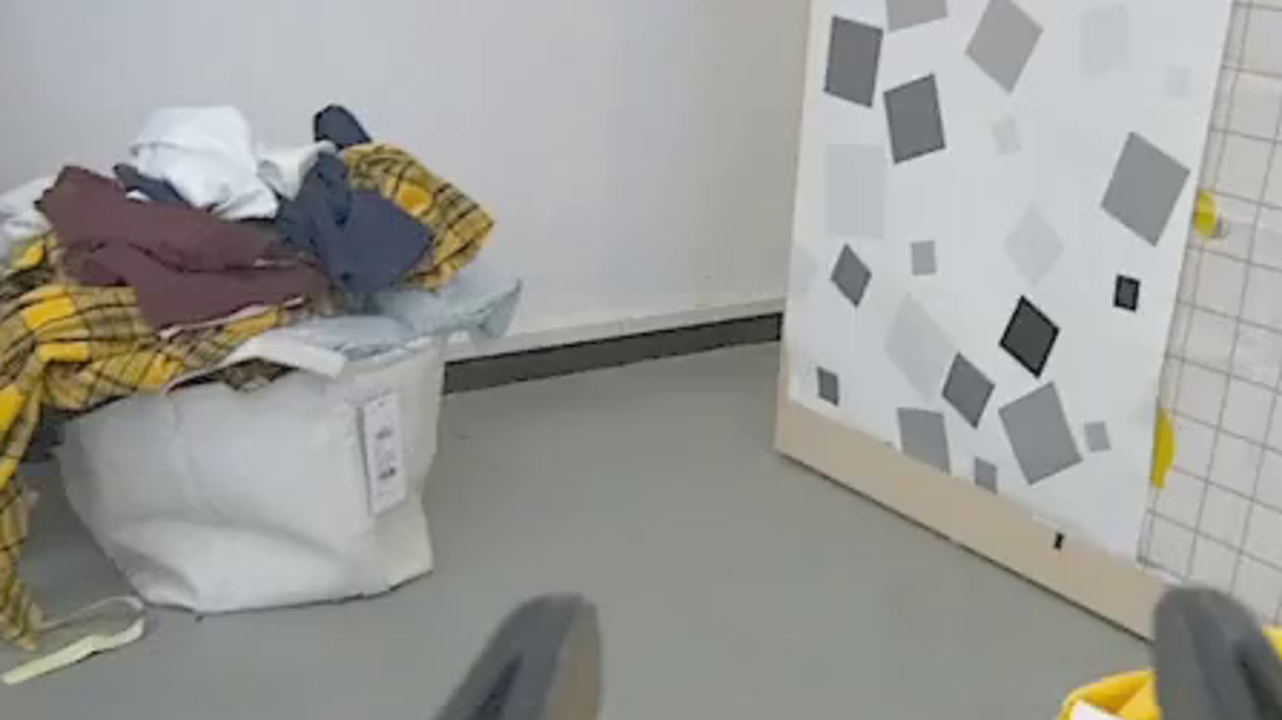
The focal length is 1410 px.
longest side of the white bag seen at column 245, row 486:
0.337 metres
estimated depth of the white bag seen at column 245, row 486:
1.294 metres
